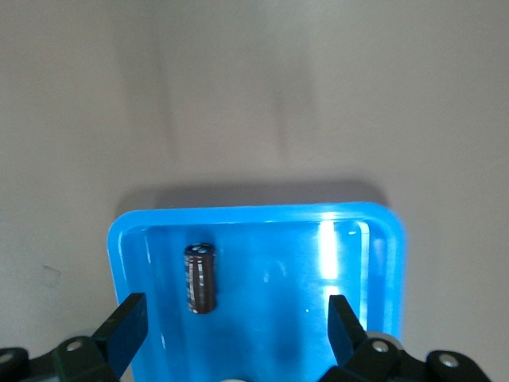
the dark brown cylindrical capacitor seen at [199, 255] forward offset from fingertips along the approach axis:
11.6 cm.
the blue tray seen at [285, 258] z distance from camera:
30.0 cm.
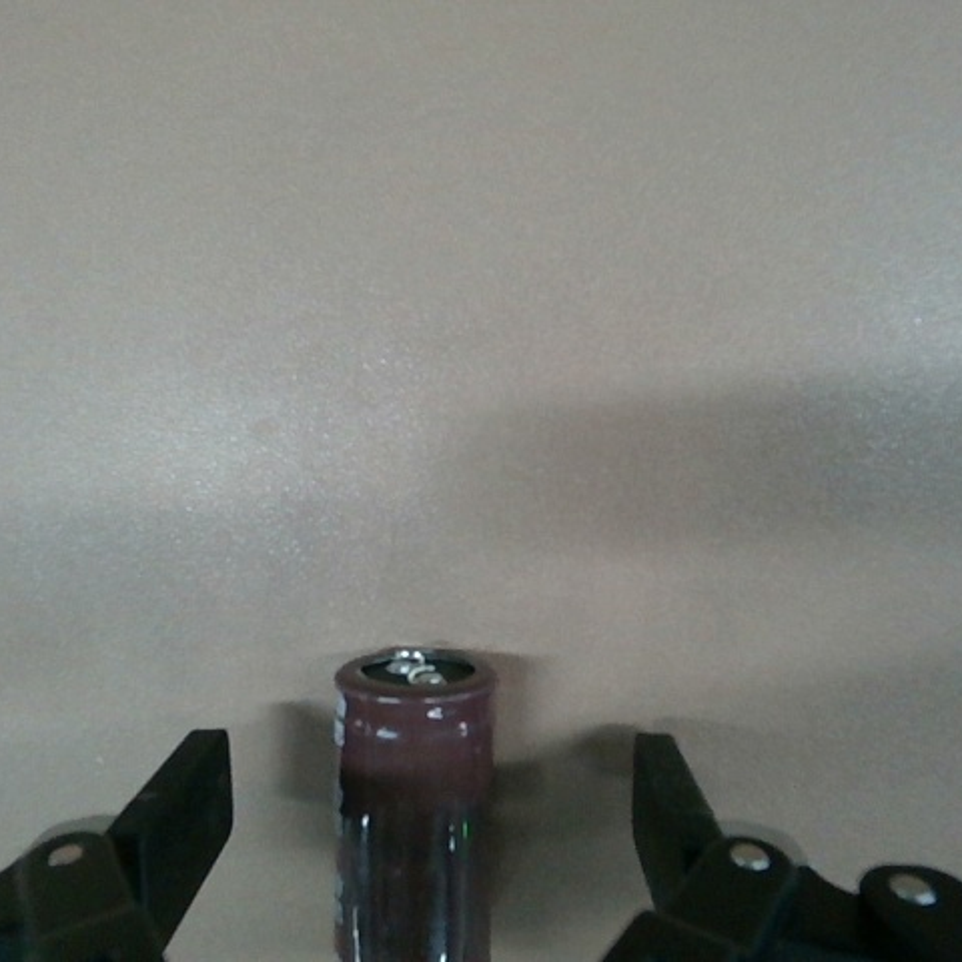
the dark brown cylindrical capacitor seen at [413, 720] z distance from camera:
13.2 cm.
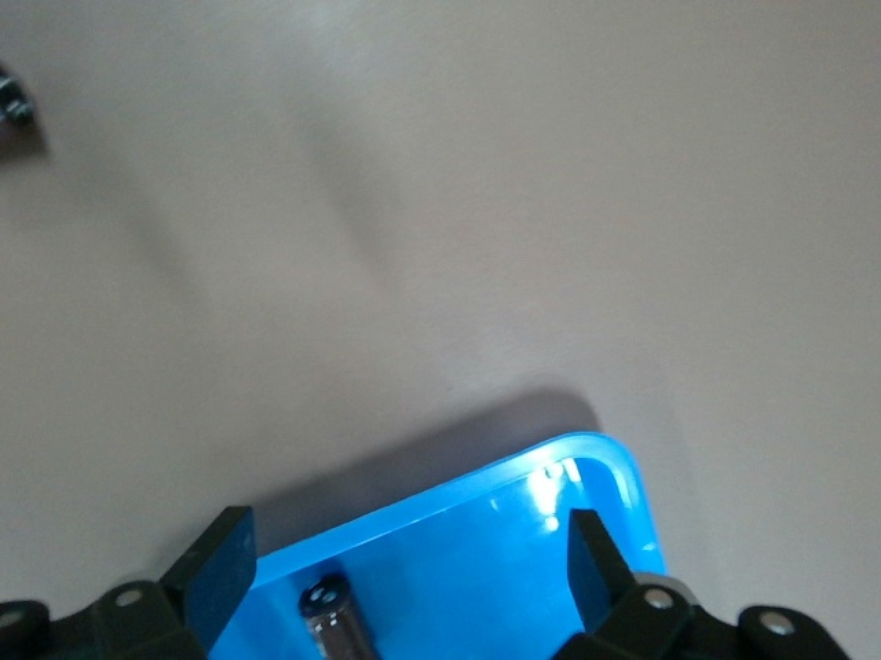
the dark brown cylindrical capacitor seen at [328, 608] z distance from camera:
27.9 cm.
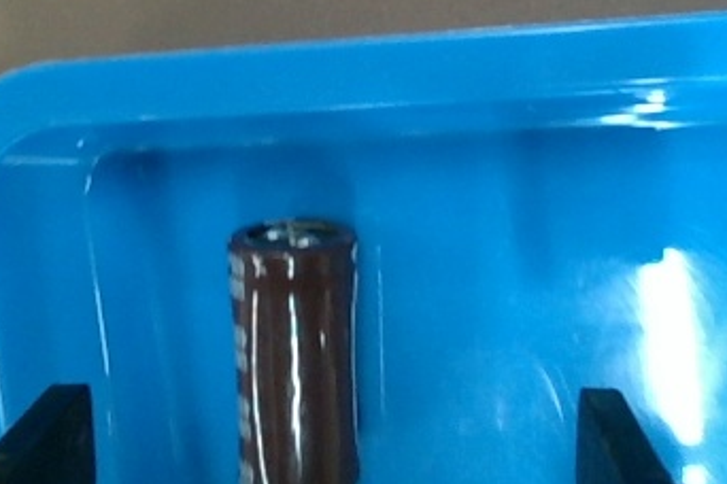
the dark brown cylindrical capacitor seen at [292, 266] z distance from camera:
17.9 cm.
